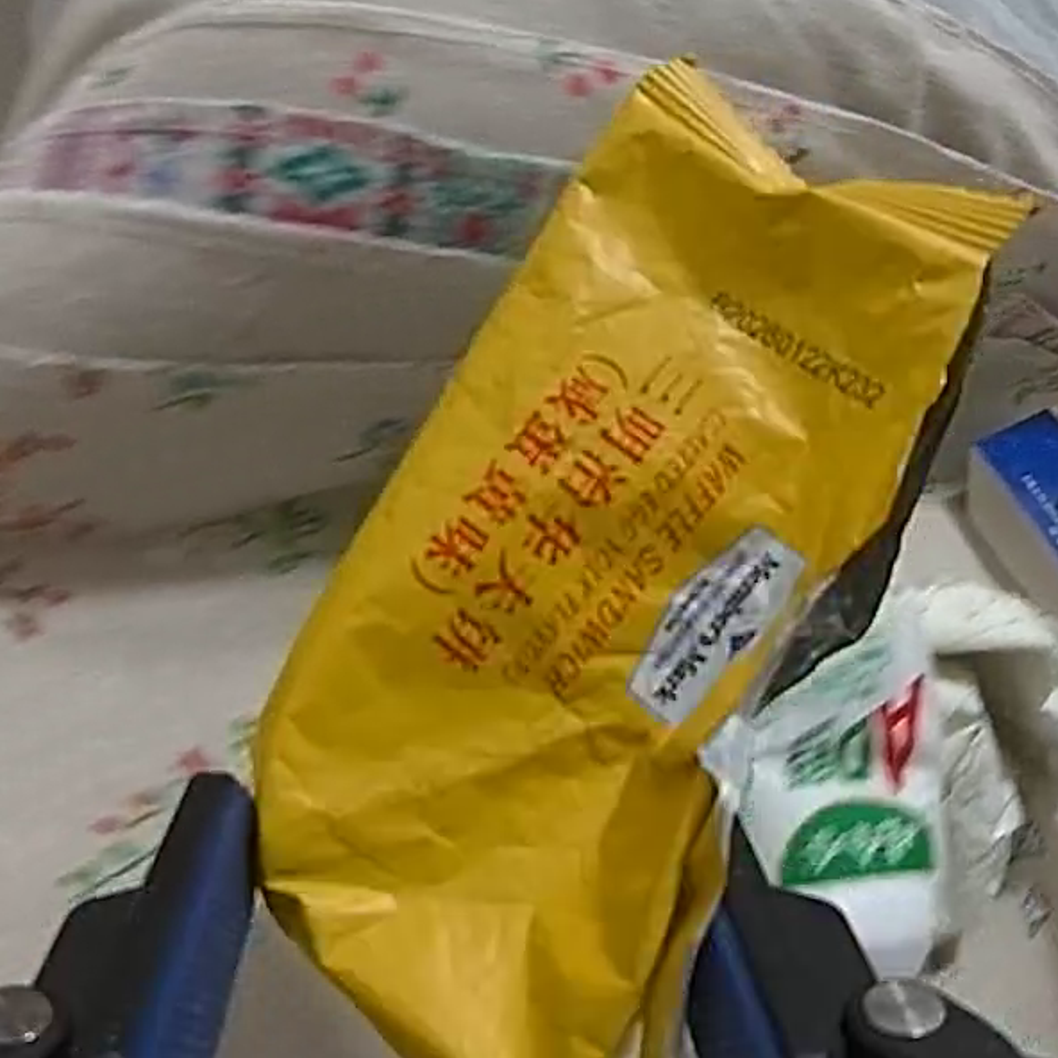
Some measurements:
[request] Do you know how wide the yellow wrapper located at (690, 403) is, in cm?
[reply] Around 4.2 cm across.
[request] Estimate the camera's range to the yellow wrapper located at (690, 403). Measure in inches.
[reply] Maybe 4.3 in.
